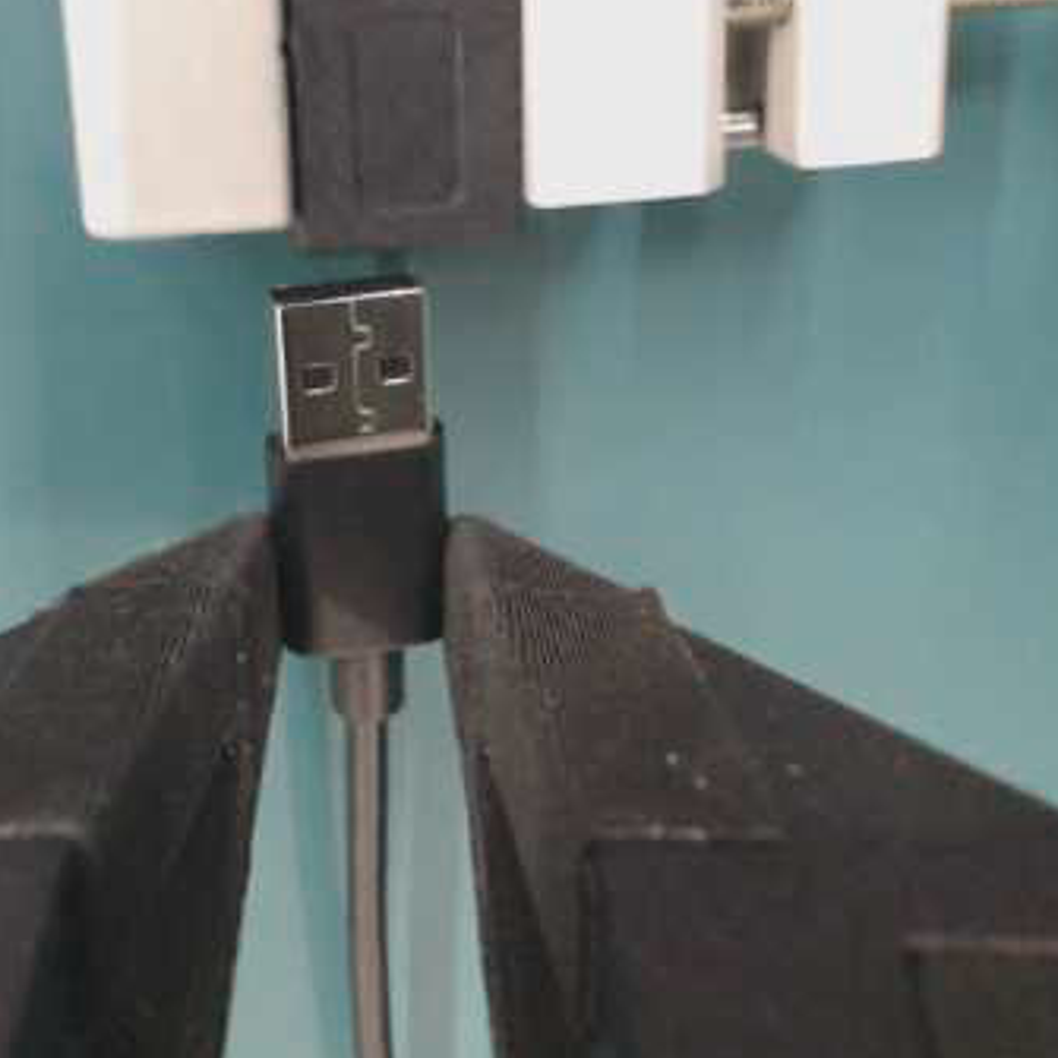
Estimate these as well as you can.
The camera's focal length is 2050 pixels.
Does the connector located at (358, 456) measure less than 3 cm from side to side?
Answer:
Yes
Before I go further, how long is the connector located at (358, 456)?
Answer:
~2.9 cm
